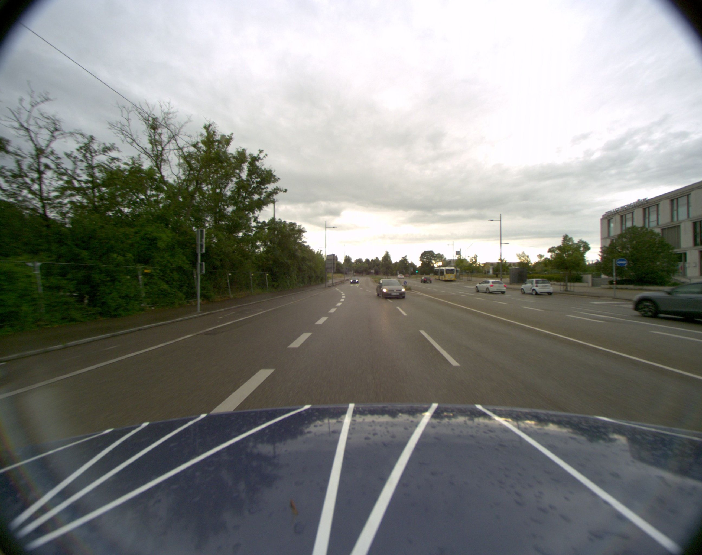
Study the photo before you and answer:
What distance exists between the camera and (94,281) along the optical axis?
902 centimetres

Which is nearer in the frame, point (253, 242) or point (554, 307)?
point (554, 307)

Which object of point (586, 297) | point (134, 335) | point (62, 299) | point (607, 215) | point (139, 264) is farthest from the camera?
point (607, 215)

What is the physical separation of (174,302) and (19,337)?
228 inches

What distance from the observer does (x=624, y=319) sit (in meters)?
10.1

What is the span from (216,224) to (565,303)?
25.4 metres

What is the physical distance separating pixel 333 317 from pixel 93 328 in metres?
8.11

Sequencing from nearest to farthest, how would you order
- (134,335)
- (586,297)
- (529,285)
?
(134,335) < (586,297) < (529,285)

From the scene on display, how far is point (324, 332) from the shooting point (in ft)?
25.4

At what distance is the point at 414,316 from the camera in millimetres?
10454

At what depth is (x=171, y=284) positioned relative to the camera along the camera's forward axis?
13100 millimetres

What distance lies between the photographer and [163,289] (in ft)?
39.0

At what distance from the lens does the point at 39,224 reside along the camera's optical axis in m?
8.86

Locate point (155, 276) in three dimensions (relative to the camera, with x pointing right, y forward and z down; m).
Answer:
(-9.42, 11.78, -0.17)

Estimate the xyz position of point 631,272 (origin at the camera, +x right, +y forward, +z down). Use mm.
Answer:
(30422, 26887, -818)

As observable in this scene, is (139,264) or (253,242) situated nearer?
(139,264)

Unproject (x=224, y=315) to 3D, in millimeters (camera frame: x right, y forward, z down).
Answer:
(-5916, 11428, 1621)

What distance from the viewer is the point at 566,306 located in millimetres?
14509

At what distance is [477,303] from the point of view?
1500cm

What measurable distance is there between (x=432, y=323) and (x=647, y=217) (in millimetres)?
55615

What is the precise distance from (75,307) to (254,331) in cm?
634

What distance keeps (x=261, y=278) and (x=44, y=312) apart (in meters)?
17.5

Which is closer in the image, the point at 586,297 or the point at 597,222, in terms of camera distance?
the point at 586,297
